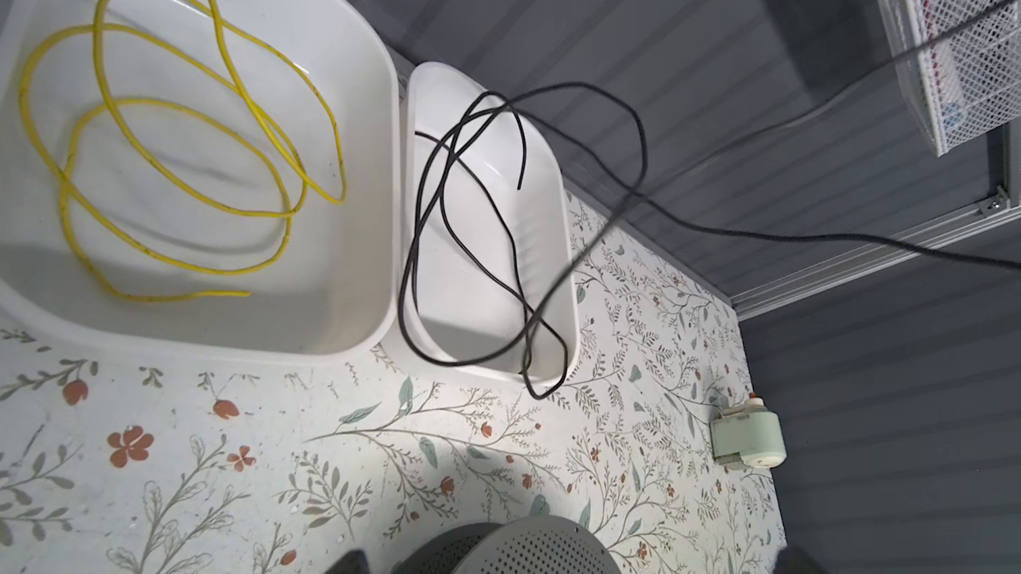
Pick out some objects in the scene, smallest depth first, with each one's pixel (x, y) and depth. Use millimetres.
1. small white plastic bin: [459, 313], 381 mm
2. light green container: [749, 434], 618 mm

